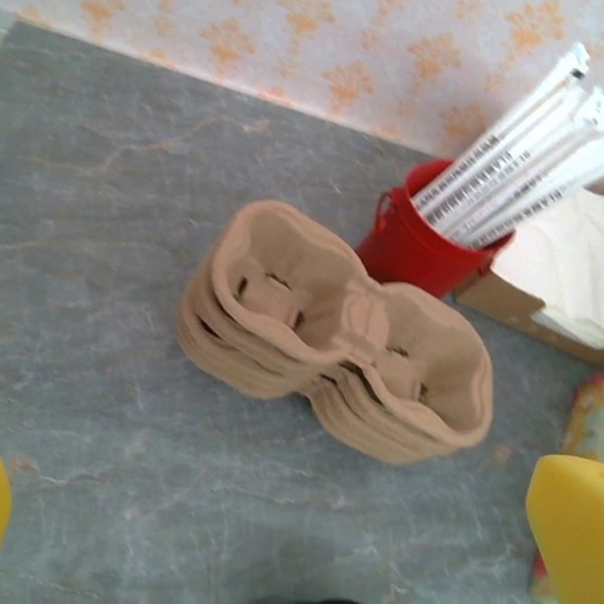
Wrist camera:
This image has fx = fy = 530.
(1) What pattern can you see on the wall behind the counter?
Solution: Orange flowers on a pale background
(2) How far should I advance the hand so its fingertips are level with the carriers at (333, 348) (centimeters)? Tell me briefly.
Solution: 21.0 cm along the approach axis.
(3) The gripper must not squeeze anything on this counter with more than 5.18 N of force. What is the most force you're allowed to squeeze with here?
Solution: 5.18 N
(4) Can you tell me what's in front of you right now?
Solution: I see a stack of brown cup carriers on a grey veined surface, next to a red bucket of paper-wrapped sticks or straws and a cardboard box holding white papery sheets.
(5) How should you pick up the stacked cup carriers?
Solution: Grip the stack gently around its narrow middle so the moulded cardboard isn't crushed and the layers stay together.
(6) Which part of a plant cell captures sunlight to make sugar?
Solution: The chloroplast
